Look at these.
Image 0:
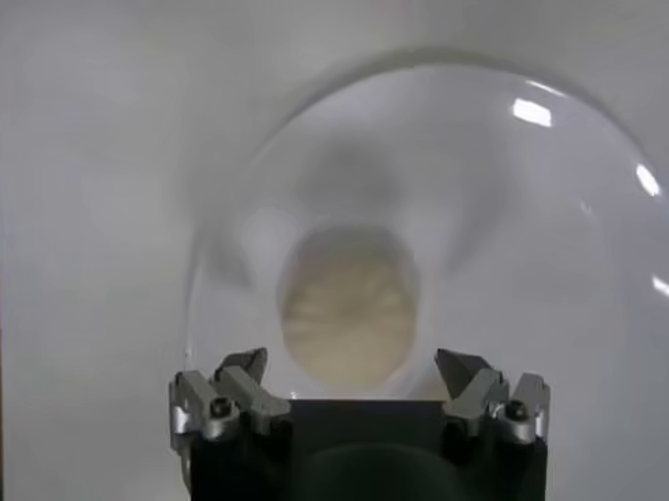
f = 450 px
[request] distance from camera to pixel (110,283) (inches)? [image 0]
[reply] 11 inches
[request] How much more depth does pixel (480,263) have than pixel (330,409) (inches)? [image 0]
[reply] 5 inches
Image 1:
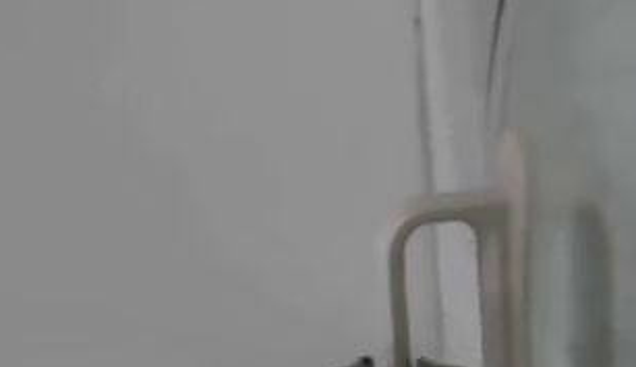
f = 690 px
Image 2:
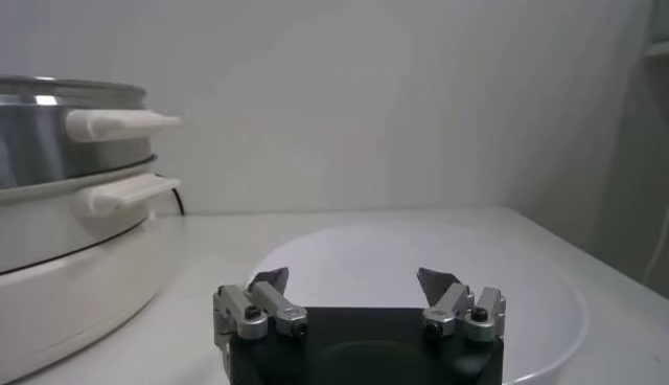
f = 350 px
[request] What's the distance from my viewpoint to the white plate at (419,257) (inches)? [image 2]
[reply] 17 inches
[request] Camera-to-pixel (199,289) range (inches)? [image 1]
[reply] 25 inches
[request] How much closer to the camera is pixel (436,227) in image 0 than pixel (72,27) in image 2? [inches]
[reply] 12 inches
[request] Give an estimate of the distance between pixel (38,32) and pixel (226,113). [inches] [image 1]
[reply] 7 inches
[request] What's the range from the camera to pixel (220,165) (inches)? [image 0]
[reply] 11 inches
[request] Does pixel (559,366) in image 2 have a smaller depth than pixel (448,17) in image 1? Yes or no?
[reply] yes
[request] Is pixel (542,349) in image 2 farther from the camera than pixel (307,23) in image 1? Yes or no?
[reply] no
